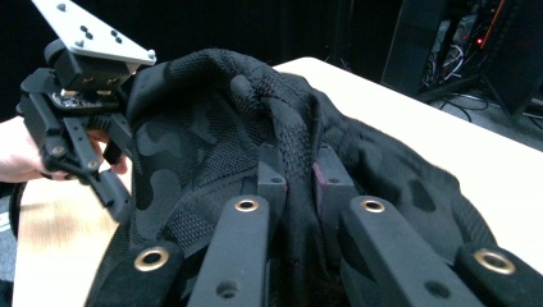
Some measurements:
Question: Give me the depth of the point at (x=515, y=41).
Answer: 1.70 m

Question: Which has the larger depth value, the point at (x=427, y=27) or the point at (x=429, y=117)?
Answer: the point at (x=427, y=27)

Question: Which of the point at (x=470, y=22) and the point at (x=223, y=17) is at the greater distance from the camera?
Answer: the point at (x=470, y=22)

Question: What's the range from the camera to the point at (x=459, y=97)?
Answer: 1.92 m

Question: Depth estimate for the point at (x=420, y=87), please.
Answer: 1.85 m

